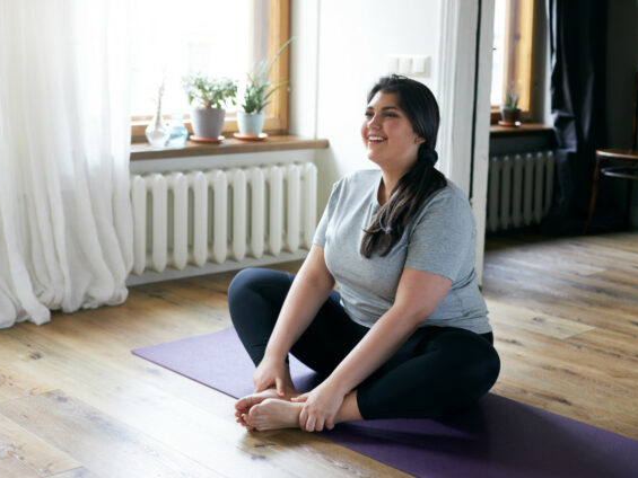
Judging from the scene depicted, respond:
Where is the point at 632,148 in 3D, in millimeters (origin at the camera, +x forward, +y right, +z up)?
(5040, 1740, 504)

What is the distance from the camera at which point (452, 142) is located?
3.55 meters

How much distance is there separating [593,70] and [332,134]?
1.81 m

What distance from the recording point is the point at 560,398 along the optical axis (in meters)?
2.45

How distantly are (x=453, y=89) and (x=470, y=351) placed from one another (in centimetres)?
167

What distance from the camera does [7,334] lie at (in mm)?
2951

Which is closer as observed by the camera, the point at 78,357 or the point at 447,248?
the point at 447,248

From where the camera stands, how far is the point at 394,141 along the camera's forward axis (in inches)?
85.1

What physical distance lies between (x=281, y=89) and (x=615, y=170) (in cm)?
198

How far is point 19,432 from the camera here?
2.14m

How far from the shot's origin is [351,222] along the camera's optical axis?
2.27 meters

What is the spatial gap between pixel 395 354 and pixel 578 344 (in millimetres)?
996

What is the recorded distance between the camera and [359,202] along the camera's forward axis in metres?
2.30

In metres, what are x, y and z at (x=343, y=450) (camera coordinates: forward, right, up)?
(2.07, 0.06, -0.48)

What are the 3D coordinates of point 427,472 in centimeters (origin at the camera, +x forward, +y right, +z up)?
(196, 23, -50)

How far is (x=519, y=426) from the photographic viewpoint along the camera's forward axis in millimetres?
2233

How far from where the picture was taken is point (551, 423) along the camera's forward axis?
2.26m

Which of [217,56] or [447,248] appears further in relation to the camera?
[217,56]

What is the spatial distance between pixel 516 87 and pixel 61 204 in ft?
10.1

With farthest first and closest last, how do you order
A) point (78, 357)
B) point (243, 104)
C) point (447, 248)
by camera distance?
point (243, 104)
point (78, 357)
point (447, 248)

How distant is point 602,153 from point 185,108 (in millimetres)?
2242

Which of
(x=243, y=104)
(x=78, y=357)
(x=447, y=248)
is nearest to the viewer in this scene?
(x=447, y=248)

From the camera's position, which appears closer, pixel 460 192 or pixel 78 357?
pixel 460 192
